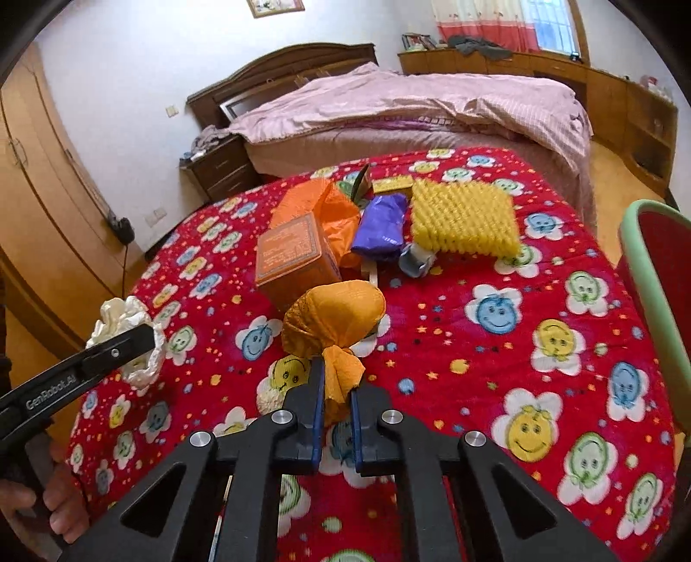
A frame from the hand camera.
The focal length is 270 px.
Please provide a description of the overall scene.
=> A black gripper holds a piece of orange material above a surface covered with a red cloth printed with smiling flowers. Several other items lie on the cloth, including an orange box, a purple wrapper and a yellow bumpy sponge. Behind them is a bedroom with a bed, wooden furniture and a window with a curtain.
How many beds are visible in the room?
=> One bed
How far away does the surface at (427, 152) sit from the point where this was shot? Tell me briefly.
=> About 12.2 in.
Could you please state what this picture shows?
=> The picture shows a hand-held gripper grasping a crumpled orange item over a table with a floral red covering in a bedroom.
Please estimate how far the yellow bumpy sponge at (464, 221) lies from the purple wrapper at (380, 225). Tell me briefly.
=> ~2.3 in
